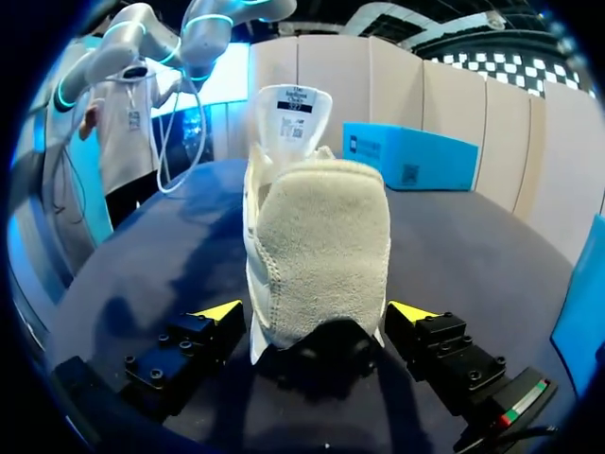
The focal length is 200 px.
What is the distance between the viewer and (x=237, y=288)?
0.566 ft

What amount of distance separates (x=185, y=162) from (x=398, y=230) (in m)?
2.206

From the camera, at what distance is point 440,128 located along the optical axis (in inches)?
67.92

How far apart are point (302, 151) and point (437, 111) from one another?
7.864ft

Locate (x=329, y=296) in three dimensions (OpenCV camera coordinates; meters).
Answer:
(0.005, 0.024, 0.073)

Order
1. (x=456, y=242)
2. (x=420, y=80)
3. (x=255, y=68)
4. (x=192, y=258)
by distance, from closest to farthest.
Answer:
1. (x=192, y=258)
2. (x=456, y=242)
3. (x=255, y=68)
4. (x=420, y=80)

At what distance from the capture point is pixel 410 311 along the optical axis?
0.089m

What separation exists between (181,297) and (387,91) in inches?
83.71

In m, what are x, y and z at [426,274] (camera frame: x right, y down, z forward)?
(0.118, 0.045, 0.186)

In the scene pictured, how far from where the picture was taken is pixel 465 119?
4.941 feet

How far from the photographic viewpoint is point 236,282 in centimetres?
18.0

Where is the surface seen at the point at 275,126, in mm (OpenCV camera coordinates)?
(-40, -104, 173)

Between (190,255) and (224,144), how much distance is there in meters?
1.948

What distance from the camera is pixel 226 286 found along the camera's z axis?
17.5cm

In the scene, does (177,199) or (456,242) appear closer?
(456,242)

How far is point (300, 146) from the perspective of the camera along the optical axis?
0.598 feet

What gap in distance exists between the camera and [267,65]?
1.379m

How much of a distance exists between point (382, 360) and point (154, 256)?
290mm

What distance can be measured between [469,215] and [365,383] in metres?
0.374

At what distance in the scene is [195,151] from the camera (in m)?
1.721

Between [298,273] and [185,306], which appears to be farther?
[185,306]

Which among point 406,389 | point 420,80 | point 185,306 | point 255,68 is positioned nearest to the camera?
point 406,389

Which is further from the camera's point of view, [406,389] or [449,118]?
[449,118]
